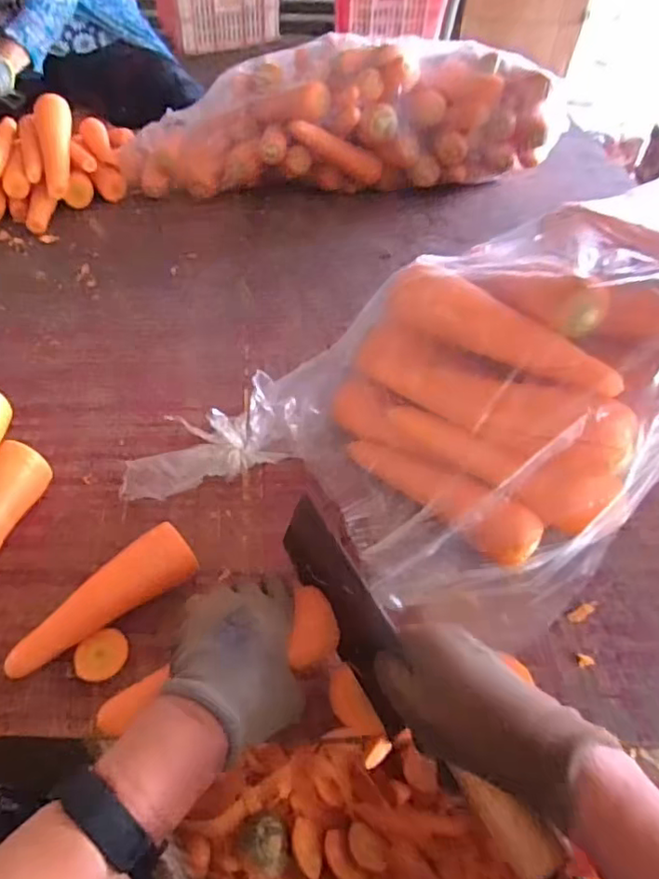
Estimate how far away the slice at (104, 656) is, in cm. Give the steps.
Opposite edges: (73, 655), (129, 655)
Actual size ≈ 4.6 cm
Apparent size = 129 − 73 = 56 px
Focal length ≈ 590 px
Distance = focal length × actual size ÷ apparent size = 590 × 4.6 ÷ 56 = 48.5 cm
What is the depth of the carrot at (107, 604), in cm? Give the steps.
Opposite edges: (4, 661), (191, 549)
Actual size ≈ 18.4 cm
Apparent size = √((191 − 4)² + (661 − 549)²) = 218 px
Distance = focal length × actual size ÷ apparent size = 590 × 18.4 ÷ 218 = 49.8 cm
